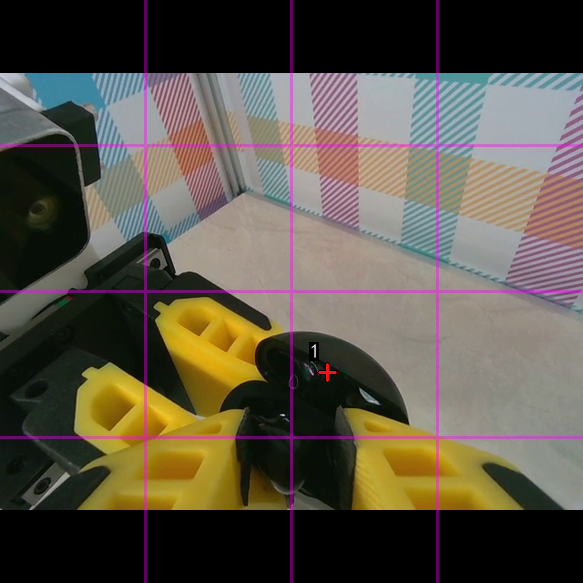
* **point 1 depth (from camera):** 0.098 m
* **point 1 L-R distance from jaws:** 0.009 m to the right
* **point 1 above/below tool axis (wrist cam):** 0.010 m up
